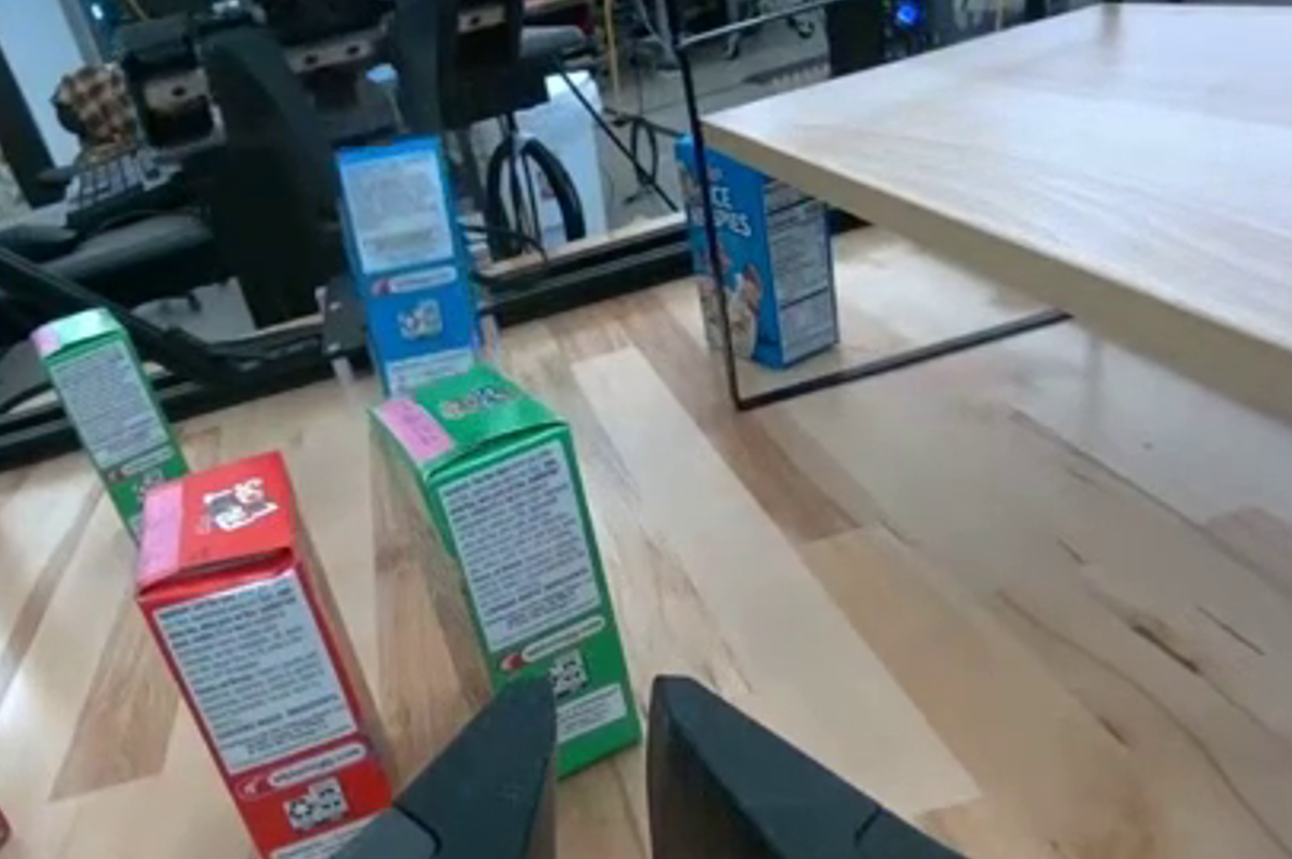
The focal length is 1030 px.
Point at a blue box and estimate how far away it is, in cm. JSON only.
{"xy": [781, 313], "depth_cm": 56.4}
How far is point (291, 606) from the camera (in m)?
0.26
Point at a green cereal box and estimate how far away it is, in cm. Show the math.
Position in the image: (87, 345)
Edge pixels: (79, 437), (153, 400)
Size in the image = √((153 - 79)² + (437 - 400)²) = 83 px
Physical size ≈ 4.1 cm
Depth = focal length × physical size / size in the image = 1030 × 4.1 / 83 = 50.9 cm
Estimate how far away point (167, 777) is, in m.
0.40
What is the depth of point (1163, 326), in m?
0.20
